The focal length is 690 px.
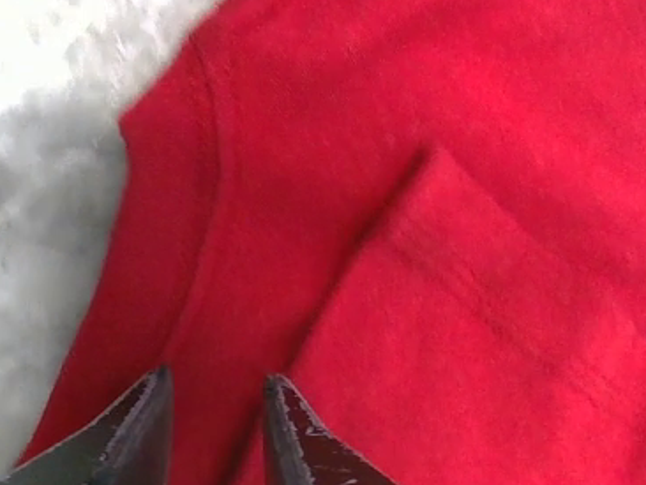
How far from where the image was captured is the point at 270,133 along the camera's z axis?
15.4 centimetres

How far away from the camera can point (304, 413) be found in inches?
4.57

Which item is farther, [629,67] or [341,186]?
[629,67]

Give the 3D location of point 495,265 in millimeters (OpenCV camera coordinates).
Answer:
(45, 7, 191)

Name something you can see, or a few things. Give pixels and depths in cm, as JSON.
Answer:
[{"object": "dark red t-shirt", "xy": [528, 143], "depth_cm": 19.3}]

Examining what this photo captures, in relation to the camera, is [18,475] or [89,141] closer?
[18,475]

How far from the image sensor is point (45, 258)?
135 millimetres

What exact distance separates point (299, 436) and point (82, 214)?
6.7 cm

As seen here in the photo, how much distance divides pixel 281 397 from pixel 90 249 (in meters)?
0.051

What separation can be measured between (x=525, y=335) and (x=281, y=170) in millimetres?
89

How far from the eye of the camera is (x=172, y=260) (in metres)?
0.146

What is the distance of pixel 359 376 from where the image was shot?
0.174 m

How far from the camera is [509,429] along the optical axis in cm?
20.2

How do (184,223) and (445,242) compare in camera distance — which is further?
(445,242)

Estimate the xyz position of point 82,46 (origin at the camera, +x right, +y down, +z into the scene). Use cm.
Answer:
(-4.7, -3.8, 13.5)

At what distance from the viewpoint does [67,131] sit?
13.5 cm

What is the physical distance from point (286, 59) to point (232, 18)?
15 mm

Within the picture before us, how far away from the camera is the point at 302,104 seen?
0.158 meters
